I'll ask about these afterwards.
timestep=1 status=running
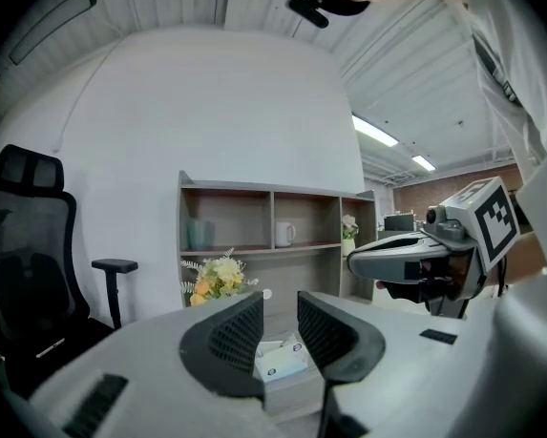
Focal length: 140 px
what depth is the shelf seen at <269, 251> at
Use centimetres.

~48.6 cm.

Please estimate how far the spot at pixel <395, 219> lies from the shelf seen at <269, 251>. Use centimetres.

~279.0 cm.

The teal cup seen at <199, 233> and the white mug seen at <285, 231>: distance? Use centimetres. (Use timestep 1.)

~31.3 cm.

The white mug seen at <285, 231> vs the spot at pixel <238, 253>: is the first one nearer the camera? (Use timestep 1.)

No.

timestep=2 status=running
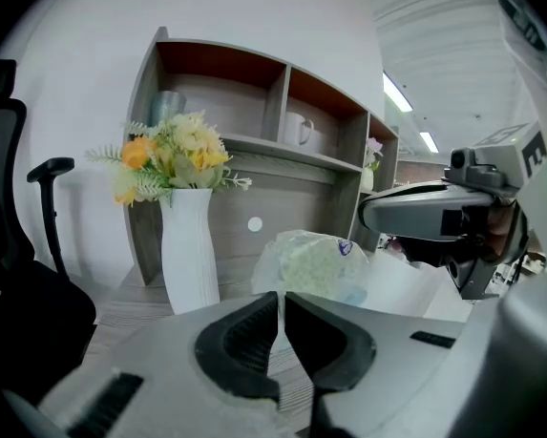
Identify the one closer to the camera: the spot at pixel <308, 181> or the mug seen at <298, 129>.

The mug seen at <298, 129>.

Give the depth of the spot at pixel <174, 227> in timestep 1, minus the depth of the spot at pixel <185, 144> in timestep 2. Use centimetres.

36.8 cm.

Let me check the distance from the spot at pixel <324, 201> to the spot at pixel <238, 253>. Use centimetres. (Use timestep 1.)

~47.3 cm.

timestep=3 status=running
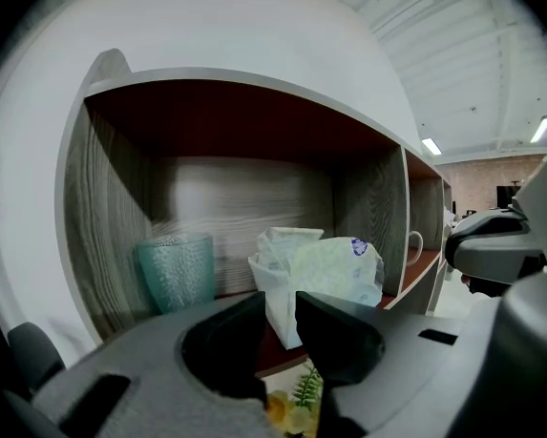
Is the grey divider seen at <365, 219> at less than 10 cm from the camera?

No.

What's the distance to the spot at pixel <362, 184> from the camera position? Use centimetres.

~19.9 cm.

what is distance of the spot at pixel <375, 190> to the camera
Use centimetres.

~17.8 cm.

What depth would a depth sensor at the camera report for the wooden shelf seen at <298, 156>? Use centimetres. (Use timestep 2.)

~35.3 cm.

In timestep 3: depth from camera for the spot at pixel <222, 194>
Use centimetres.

~19.5 cm.

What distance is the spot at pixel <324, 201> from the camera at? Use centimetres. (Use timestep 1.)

~68.5 cm.

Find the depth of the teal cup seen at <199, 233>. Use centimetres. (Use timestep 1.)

~47.8 cm.

